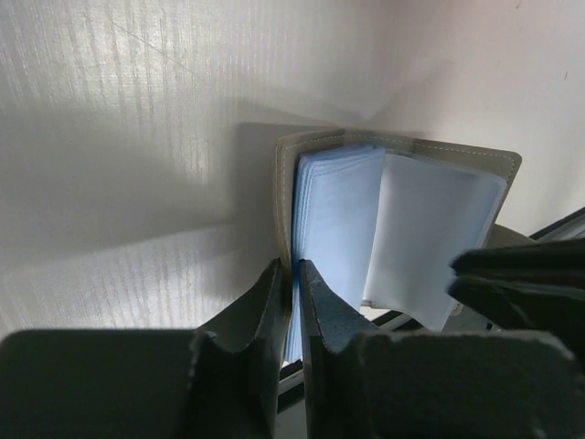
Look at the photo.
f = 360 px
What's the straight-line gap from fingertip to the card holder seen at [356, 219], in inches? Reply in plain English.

Straight-line range from the fingertips to the card holder seen at [356, 219]: 2 in.

